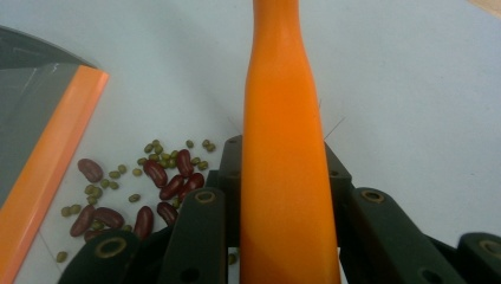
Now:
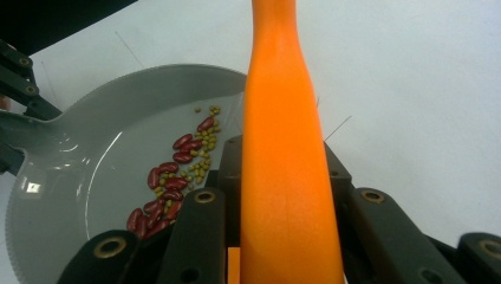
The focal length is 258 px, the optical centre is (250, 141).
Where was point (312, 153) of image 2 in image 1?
moved
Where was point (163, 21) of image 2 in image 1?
out of view
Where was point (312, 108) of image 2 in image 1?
moved
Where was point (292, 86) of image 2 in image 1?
moved
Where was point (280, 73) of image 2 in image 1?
moved
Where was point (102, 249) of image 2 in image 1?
on the gripper
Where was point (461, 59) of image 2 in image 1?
[315, 38]
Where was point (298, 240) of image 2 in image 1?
moved
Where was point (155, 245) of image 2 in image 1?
on the gripper
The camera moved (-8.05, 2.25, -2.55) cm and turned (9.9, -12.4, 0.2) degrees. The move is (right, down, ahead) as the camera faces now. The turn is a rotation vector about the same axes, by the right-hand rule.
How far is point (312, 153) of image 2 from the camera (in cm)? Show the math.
Match in image 1: it moved, so can't triangulate
Depth by eye ≈ 7.5 cm
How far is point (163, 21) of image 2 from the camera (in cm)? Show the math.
Match in image 1: out of view, so can't triangulate
Depth by eye ≈ 30.7 cm
